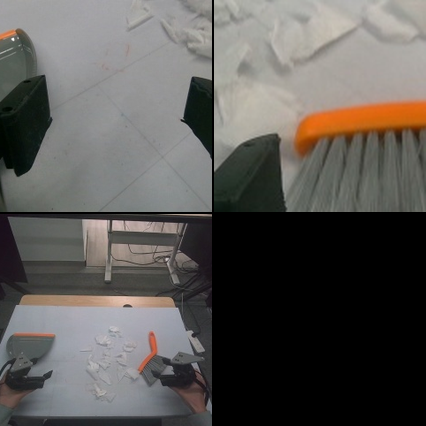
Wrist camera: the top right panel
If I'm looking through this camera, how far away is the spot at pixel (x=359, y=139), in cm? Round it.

17

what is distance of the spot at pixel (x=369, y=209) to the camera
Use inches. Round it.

6

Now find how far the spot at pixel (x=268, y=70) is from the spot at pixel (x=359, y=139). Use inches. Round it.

3

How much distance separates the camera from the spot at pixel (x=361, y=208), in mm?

144

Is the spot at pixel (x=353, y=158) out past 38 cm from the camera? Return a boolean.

False

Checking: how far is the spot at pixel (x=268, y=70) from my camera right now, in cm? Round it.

21

